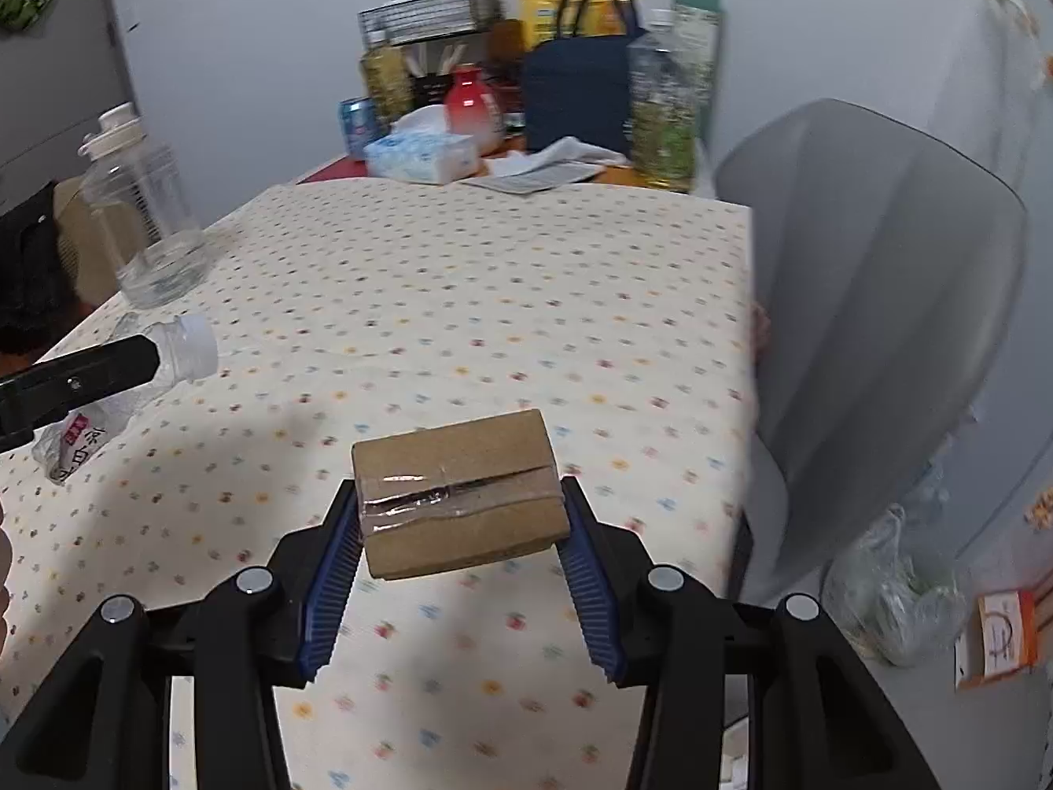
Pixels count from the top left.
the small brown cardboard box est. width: 45 millimetres.
